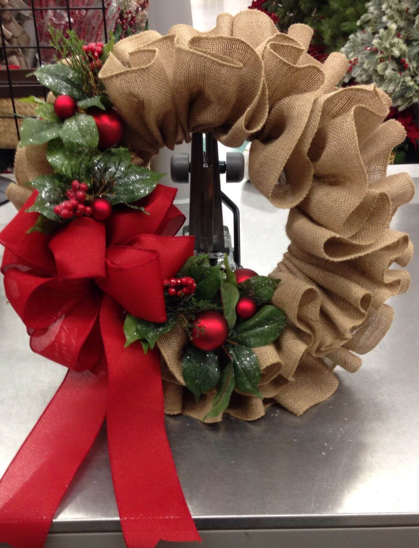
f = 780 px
- the artificial evergreen sprig at (76, 60) depth: 94.9 centimetres
- width across the bow loop at (134, 281): 6.6 centimetres
- physical length of the small red ornament at (108, 126): 5.0 centimetres
